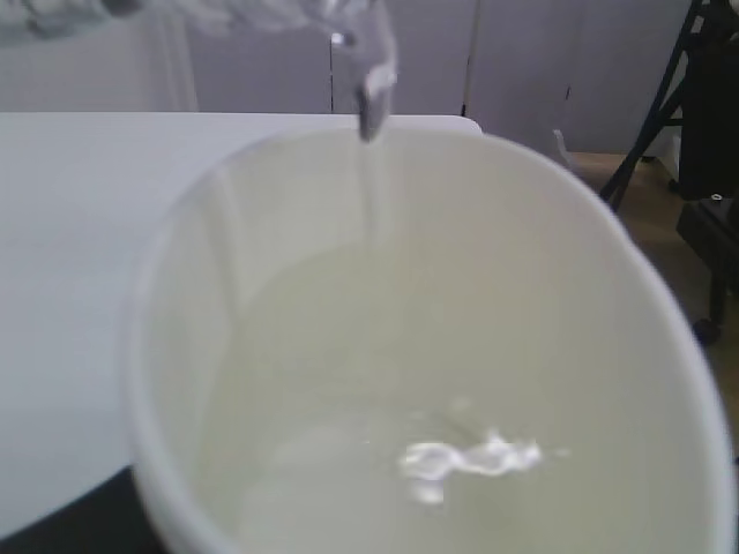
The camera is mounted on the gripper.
Prompt: Where along the depth axis is the dark stand at <693, 139>, counting from the camera?
Response: 4.2 feet

Prompt: How far away from the viewer does the spot at <504, 20> sit?
Response: 4.9 feet

Prompt: Let me know the depth of the spot at <52, 379>.
Response: 1.0 feet

Prompt: depth of the spot at <255, 40>
Response: 4.7 feet

Prompt: Between the dark stand at <693, 139> and the spot at <682, 95>, how far is it?
Response: 0.3 feet

Prompt: What's the camera depth reading for the spot at <231, 146>?
Response: 1.8 feet

Prompt: the camera and the spot at <682, 95> more than 3 feet apart? True or false?
Response: true

